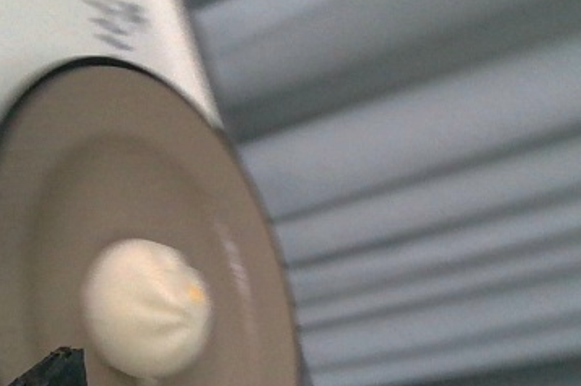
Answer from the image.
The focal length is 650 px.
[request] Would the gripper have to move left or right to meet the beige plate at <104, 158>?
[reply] left
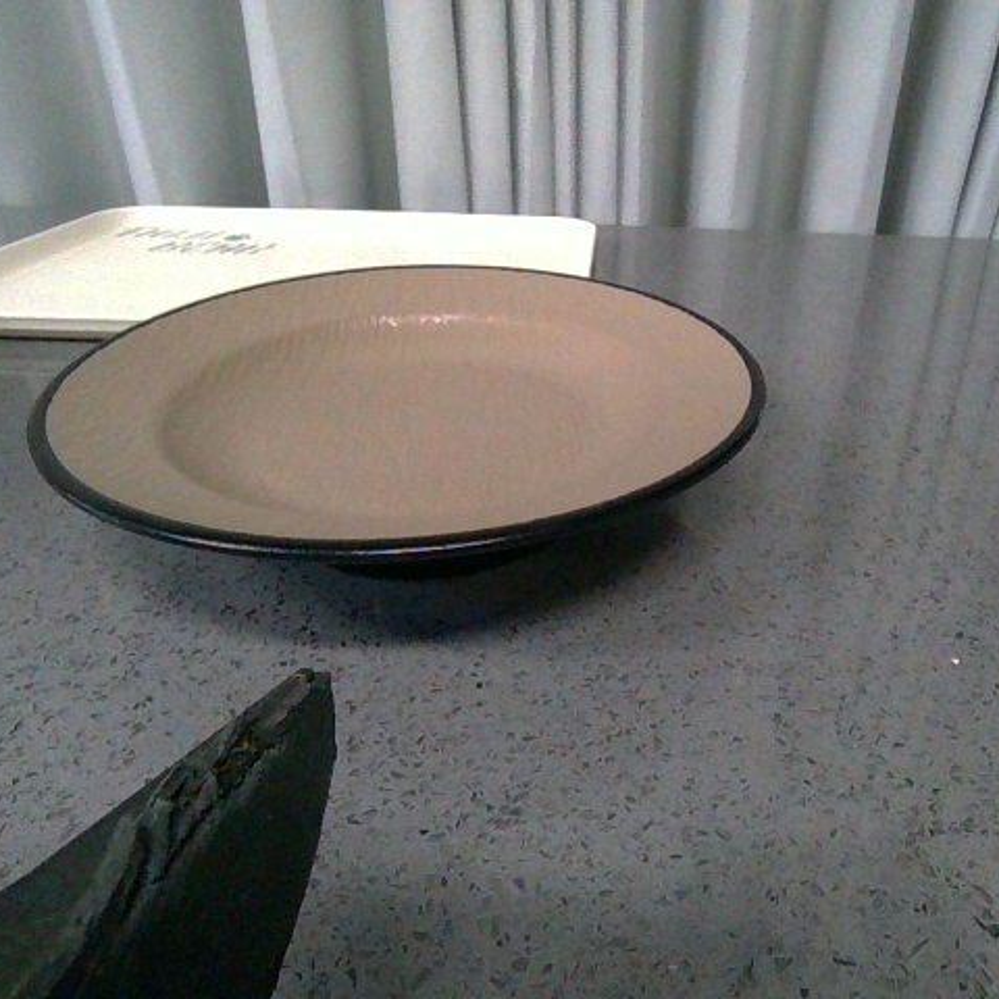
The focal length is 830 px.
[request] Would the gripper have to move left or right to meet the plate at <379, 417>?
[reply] left
